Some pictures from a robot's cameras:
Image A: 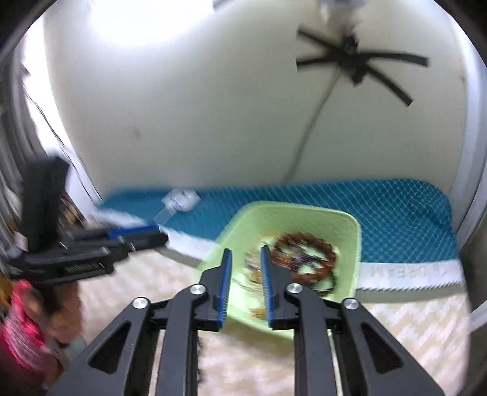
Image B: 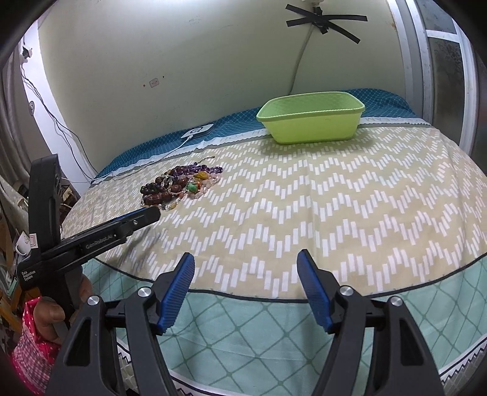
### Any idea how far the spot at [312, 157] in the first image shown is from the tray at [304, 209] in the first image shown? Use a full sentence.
Measured point to point, the spot at [312, 157] in the first image shown and the tray at [304, 209] in the first image shown are 4.4 inches apart.

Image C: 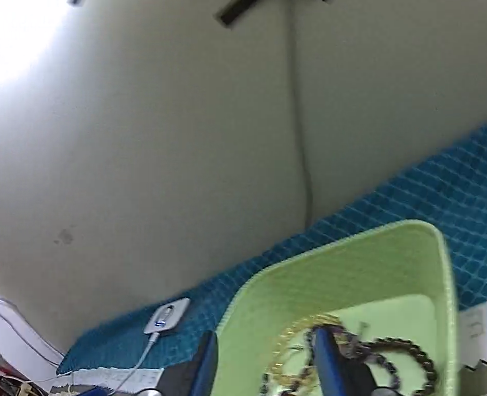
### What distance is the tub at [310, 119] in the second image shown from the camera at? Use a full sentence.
From the lens, the tub at [310, 119] in the second image shown is about 9.1 inches away.

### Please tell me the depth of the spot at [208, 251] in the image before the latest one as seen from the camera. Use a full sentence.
From where the picture was taken, the spot at [208, 251] in the image before the latest one is about 6.5 inches away.

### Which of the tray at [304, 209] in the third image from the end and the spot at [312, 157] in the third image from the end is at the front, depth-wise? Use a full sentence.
Out of the tray at [304, 209] in the third image from the end and the spot at [312, 157] in the third image from the end, closest to the camera is the tray at [304, 209] in the third image from the end.

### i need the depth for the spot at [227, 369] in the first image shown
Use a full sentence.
The image puts the spot at [227, 369] in the first image shown at a depth of 5.5 inches.

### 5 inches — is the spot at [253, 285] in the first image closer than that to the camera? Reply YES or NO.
NO

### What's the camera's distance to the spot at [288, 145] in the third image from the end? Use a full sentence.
Seen from the camera, the spot at [288, 145] in the third image from the end lies at a depth of 12.2 inches.

